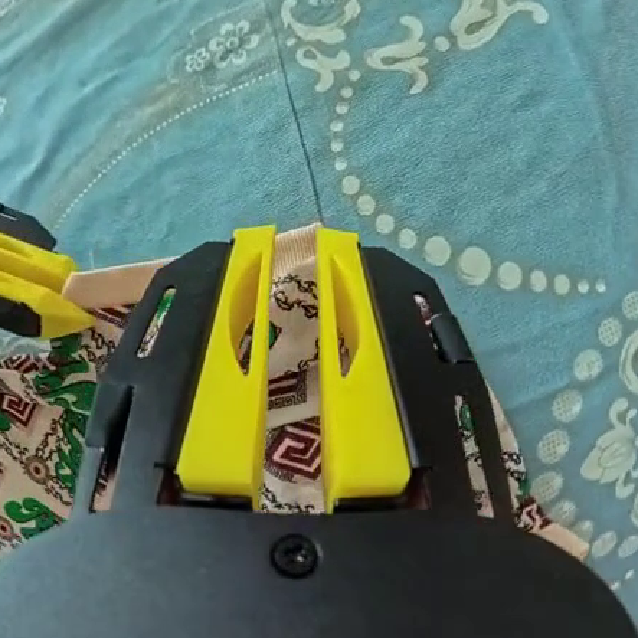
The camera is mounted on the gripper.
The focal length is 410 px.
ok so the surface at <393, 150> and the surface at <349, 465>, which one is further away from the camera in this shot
The surface at <393, 150>.
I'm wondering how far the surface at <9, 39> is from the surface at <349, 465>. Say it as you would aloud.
Fifty-three centimetres.
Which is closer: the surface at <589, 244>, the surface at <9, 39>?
The surface at <589, 244>.
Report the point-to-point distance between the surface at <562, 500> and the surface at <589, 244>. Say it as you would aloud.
Seventeen centimetres.
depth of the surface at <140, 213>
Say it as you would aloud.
Twenty-seven centimetres.
